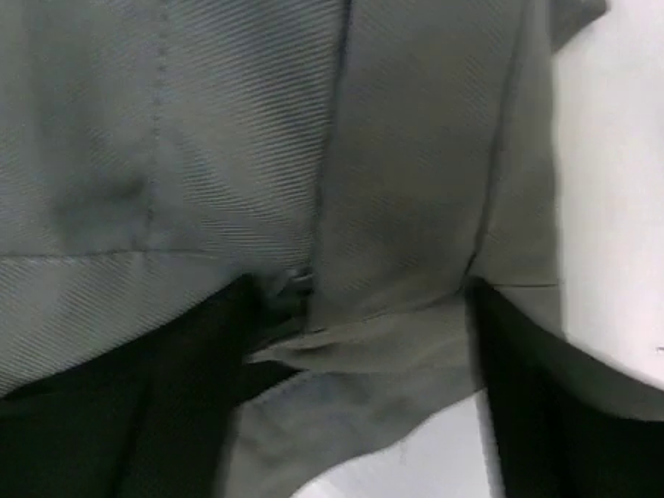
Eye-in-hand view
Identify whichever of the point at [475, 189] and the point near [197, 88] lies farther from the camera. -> point at [475, 189]
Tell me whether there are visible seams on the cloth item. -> Yes, the cloth item has visible seams.
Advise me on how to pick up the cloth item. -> Pinch a fold of the cloth firmly between the gripper's fingers and lift slowly so that it doesn't slip out.
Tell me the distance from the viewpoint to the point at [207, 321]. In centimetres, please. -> 11.4
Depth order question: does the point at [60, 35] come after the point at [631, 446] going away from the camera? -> yes
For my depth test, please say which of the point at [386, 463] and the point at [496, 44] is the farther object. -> point at [386, 463]
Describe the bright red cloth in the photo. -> The cloth isn't bright red; it is a dull grey with stitched seams and folds.
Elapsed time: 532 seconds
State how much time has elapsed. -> 532 seconds
